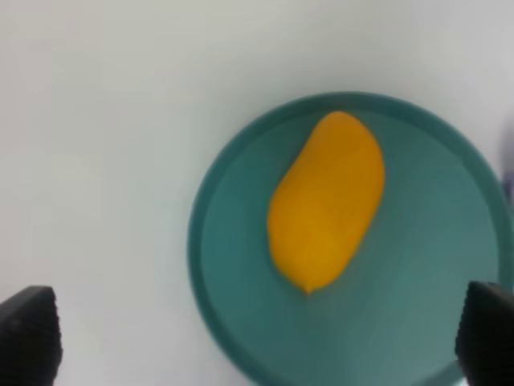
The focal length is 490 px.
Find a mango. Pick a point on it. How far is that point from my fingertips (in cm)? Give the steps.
Where the fingertips would meet: pixel (269, 315), depth ≈ 12.0 cm
Mango: pixel (325, 202), depth ≈ 29.3 cm
Ahead = object depth − fingertip depth = 29.3 − 12.0 = 17.3 cm
Right of the fingertips ≈ 3.8 cm
Down from the fingertips ≈ -2.5 cm
Straight-line distance = √(ahead² + right² + down²) = √(17.3² + 3.8² + (-2.5)²) = 17.9 cm
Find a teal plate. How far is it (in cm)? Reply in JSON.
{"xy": [434, 194], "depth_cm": 35.2}
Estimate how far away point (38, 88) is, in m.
0.390
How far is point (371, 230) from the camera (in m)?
0.349
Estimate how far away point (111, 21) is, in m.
0.397
